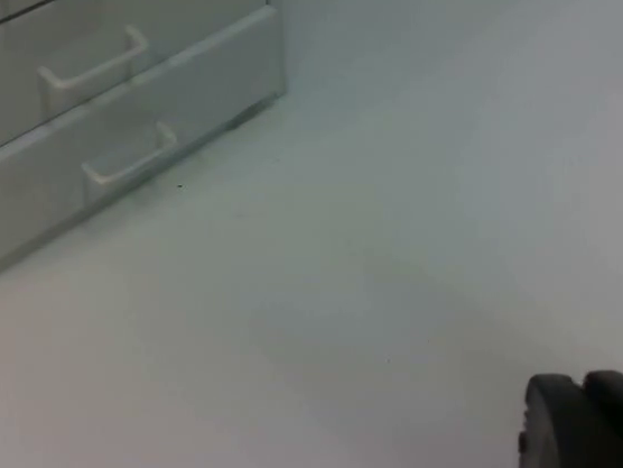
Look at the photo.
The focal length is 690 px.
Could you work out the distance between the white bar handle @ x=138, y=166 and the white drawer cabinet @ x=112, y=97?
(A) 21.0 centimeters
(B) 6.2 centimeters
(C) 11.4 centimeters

B

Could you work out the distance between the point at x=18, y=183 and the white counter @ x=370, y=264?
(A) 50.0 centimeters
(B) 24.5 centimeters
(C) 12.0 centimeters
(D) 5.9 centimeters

B

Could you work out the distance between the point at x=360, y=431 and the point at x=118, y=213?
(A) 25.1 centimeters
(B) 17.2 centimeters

A

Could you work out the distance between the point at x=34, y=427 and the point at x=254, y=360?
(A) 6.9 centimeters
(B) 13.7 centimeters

B

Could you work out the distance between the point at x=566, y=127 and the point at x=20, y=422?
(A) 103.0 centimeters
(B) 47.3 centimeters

B

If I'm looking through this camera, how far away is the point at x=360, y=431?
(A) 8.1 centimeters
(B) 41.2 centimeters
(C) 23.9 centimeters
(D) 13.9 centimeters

B

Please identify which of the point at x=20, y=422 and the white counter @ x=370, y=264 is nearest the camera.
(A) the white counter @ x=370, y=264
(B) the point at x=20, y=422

B

